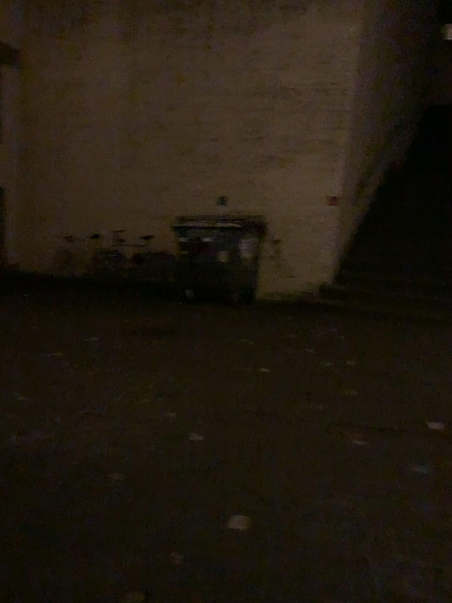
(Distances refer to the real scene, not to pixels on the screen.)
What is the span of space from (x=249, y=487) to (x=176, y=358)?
2.37 m

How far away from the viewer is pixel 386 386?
4262 mm

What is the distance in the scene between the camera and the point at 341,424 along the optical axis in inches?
139

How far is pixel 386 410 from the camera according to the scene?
380 cm

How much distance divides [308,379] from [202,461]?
177cm

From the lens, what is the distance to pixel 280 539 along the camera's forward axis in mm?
2182

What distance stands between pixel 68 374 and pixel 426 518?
9.85 ft

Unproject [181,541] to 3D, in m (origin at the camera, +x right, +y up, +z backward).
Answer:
(-0.19, -1.05, -2.13)

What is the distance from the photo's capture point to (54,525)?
7.24 feet

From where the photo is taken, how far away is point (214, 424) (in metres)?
3.45

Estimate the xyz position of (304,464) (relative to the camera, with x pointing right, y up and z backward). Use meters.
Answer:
(0.46, -0.98, -2.91)

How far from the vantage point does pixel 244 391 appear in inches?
162

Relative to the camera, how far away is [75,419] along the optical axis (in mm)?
3395

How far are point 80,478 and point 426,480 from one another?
188cm

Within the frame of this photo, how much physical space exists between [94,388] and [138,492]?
1628 mm

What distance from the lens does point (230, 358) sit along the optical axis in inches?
193

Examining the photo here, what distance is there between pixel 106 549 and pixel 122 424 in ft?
4.37

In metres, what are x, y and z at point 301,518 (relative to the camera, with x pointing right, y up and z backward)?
(0.36, -1.05, -2.35)
